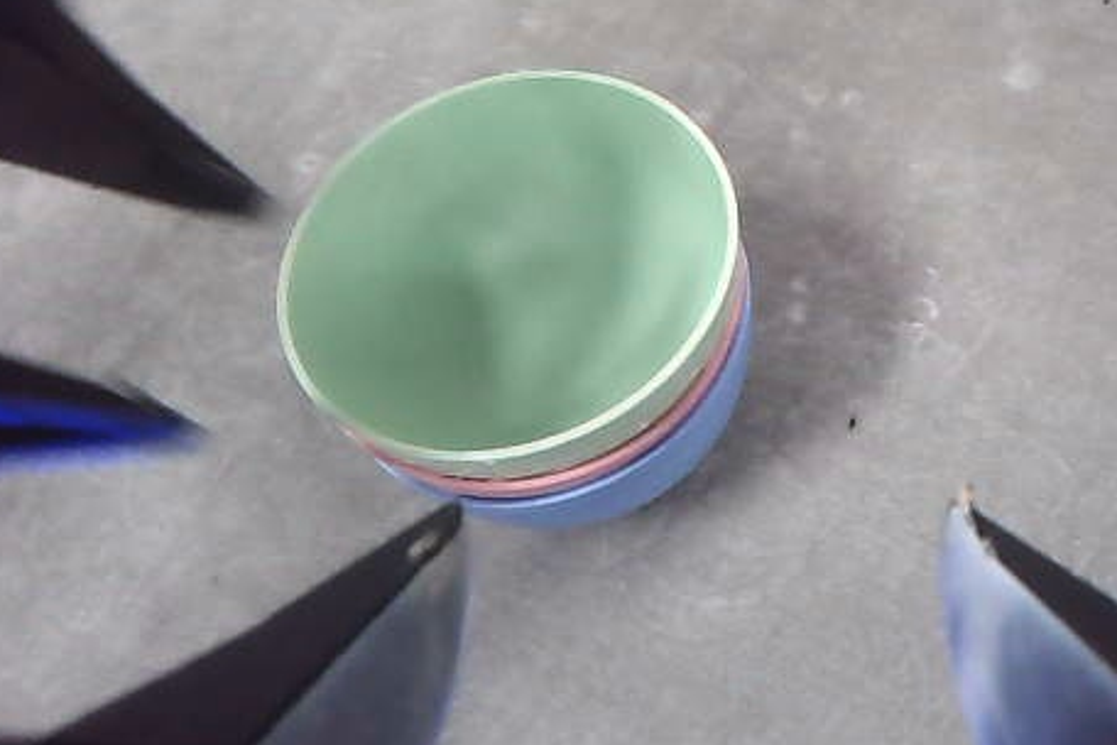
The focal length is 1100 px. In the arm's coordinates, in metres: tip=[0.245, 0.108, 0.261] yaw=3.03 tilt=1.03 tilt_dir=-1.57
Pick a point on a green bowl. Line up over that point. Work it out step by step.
Green bowl: at (505, 273)
Where the gripper would land: below the image
Offset right in the image ≈ -0.118 m
Offset up in the image ≈ 0.223 m
Image right, in the arm's axes = (cos(yaw), sin(yaw)) = (cos(3.03), sin(3.03)) = (-0.994, 0.111)
Image up, in the arm's axes = (-sin(yaw), cos(yaw)) = (-0.111, -0.994)
Move = offset right × image right + offset up × image up = -0.118 × (-0.994, 0.111) + 0.223 × (-0.111, -0.994) = (0.093, -0.235) m
New position = tip + move = (0.245, 0.108) + (0.093, -0.235) = (0.338, -0.127) m
Length of the move = √(0.093² + (-0.235)²) = 0.253 m
Lined up before the move (within 0.02 m)? 0.253 ≥ 0.02, so no
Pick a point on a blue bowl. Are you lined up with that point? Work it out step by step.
Blue bowl: at (625, 491)
Where the gripper would land: below the image
Offset right in the image ≈ -0.059 m
Offset up in the image ≈ 0.111 m
Image right, in the arm's axes = (cos(yaw), sin(yaw)) = (cos(3.03), sin(3.03)) = (-0.994, 0.111)
Image up, in the arm's axes = (-sin(yaw), cos(yaw)) = (-0.111, -0.994)
Move = offset right × image right + offset up × image up = -0.059 × (-0.994, 0.111) + 0.111 × (-0.111, -0.994) = (0.046, -0.117) m
New position = tip + move = (0.245, 0.108) + (0.046, -0.117) = (0.291, -0.009) m
Length of the move = √(0.046² + (-0.117)²) = 0.126 m
Lined up (within 0.02 m)? 0.126 ≥ 0.02, so no
